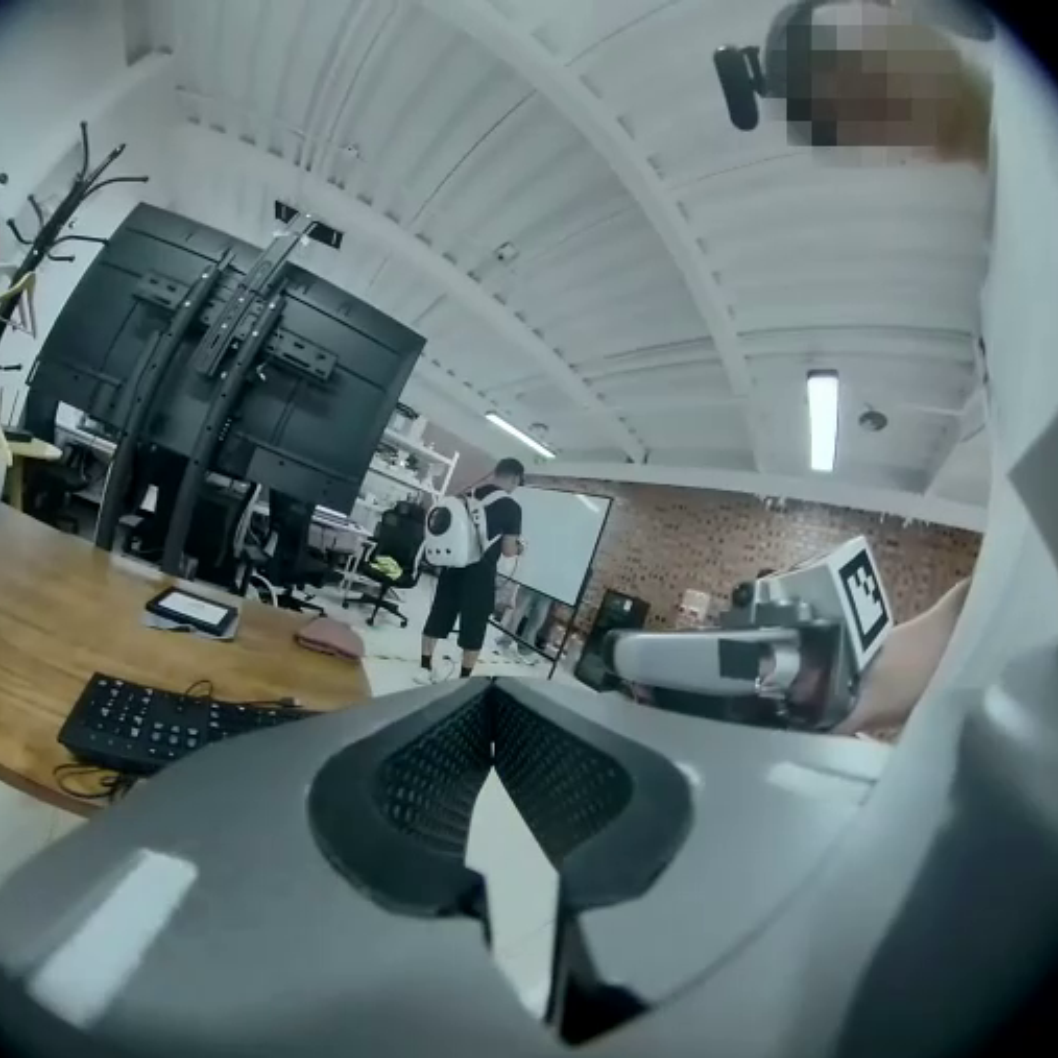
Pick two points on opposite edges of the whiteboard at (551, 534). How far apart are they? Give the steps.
Real size ~ 84.6 cm
Opposite edges: (536, 589), (564, 492)
Size in pixels = sqrt((564 - 536)**2 + (589 - 492)**2) = 101 px
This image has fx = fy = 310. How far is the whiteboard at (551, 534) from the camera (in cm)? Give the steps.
Depth = focal length * real size / size in pixels = 310 * 84.6 / 101 = 259.7 cm
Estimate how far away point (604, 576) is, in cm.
363.6
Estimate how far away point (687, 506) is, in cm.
319.1
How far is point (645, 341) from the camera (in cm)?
204.3
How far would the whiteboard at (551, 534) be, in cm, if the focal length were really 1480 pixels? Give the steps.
Depth = focal length * real size / size in pixels = 1480 * 84.6 / 101 = 1239.7 cm
